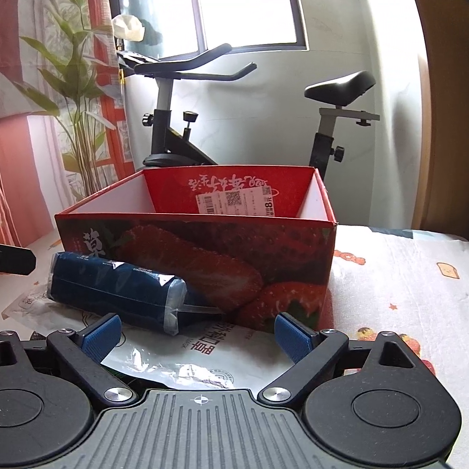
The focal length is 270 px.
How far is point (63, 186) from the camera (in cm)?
64.9
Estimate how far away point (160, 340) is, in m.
0.187
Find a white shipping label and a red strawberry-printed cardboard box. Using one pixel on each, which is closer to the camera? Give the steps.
White shipping label: pixel (251, 201), depth ~ 42.7 cm
Red strawberry-printed cardboard box: pixel (247, 235), depth ~ 21.8 cm
Comparison: 21.8 < 42.7
Answer: red strawberry-printed cardboard box
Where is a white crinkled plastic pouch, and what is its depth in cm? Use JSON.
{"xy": [209, 355], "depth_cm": 17.5}
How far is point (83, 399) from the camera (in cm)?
5.2
